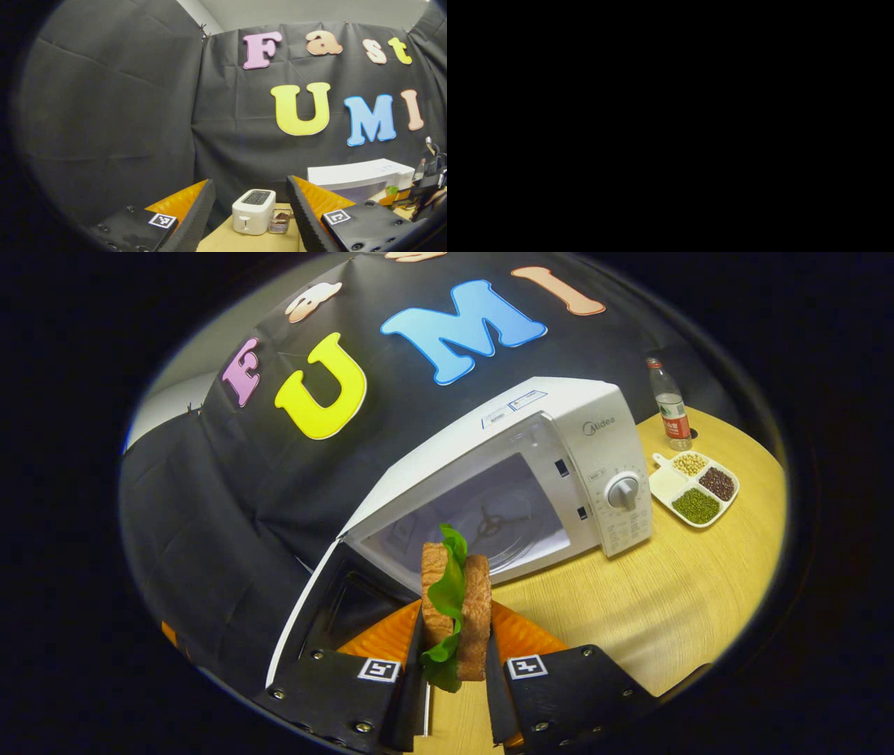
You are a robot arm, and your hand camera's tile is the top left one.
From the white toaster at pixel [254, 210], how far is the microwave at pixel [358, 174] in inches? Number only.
16.4

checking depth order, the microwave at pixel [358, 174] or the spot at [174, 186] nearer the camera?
microwave at pixel [358, 174]

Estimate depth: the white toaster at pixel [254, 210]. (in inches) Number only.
18.1

